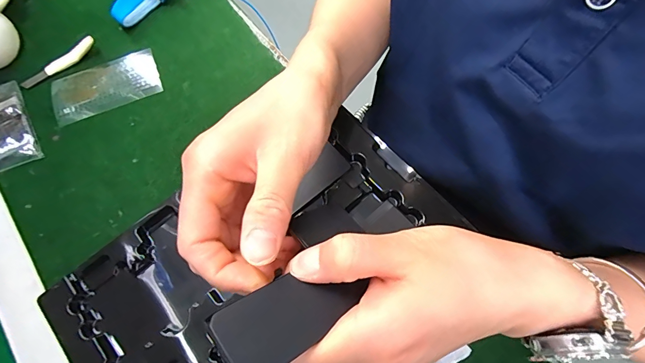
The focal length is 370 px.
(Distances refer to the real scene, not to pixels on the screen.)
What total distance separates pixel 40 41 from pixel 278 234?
410 millimetres

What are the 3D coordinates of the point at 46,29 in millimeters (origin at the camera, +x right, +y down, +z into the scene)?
(-307, -169, 407)

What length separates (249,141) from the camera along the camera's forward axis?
7.07 inches

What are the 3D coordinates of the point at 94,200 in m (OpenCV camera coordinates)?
(-0.211, 0.017, 0.339)

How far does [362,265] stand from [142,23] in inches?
15.77

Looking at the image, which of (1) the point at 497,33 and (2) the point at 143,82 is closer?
(1) the point at 497,33

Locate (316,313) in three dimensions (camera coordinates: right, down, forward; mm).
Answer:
(-2, 57, 160)

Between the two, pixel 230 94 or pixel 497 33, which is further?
pixel 230 94

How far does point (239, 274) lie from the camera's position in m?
0.168

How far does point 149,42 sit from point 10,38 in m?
0.143

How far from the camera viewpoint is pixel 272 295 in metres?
0.161

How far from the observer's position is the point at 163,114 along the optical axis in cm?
36.7

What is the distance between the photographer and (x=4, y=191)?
0.342 meters

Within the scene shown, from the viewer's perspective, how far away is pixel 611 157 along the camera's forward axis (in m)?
0.191

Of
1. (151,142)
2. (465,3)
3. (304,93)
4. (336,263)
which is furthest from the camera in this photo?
(151,142)

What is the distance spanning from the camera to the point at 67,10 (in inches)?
16.80

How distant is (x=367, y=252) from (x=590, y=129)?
0.439 ft

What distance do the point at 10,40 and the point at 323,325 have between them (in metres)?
0.460

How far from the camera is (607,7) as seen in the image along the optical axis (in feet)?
0.536

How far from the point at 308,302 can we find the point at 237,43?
12.68 inches

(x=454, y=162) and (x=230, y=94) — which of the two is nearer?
(x=454, y=162)

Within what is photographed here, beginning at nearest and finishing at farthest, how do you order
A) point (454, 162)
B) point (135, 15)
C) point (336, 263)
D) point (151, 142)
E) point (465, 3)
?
point (336, 263), point (465, 3), point (454, 162), point (151, 142), point (135, 15)

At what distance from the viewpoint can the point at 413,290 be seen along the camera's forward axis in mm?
155
